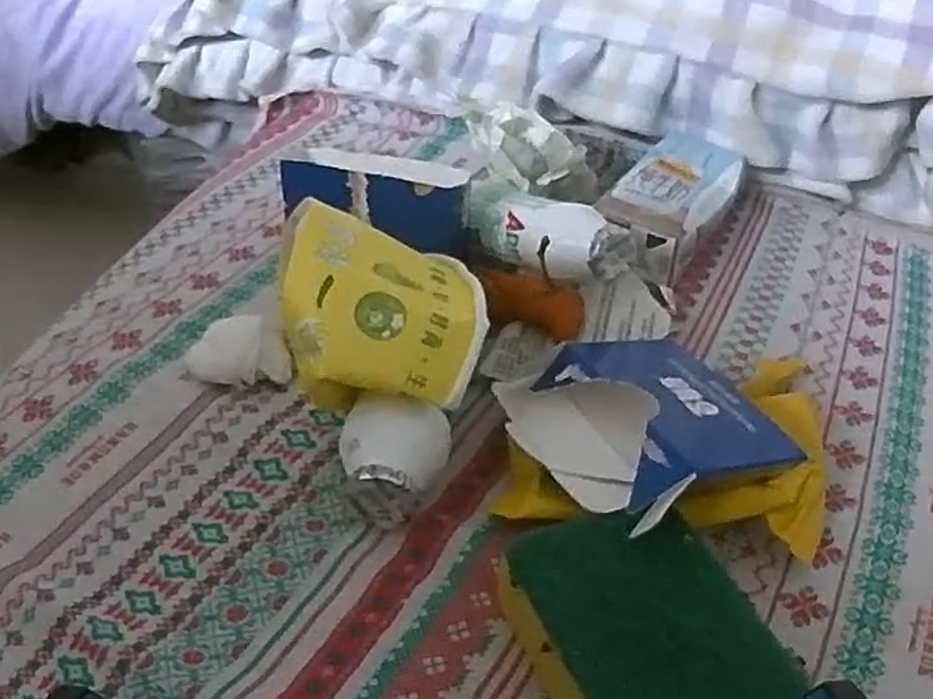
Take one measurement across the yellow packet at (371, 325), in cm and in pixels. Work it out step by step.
Actual size ~ 6.8 cm
Edge pixels: (280, 286), (473, 369)
Apparent size = sqrt((473 - 280)**2 + (369 - 286)**2) = 210 px
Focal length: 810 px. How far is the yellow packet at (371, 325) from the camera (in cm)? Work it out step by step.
Distance from the camera = focal length * actual size / apparent size = 810 * 6.8 / 210 = 26.2 cm
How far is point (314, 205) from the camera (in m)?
0.271
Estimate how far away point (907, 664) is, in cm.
23.3
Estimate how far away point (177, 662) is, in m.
0.232
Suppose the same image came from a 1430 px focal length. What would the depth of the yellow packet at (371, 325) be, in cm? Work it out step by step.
Distance from the camera = focal length * actual size / apparent size = 1430 * 6.8 / 210 = 46.3 cm
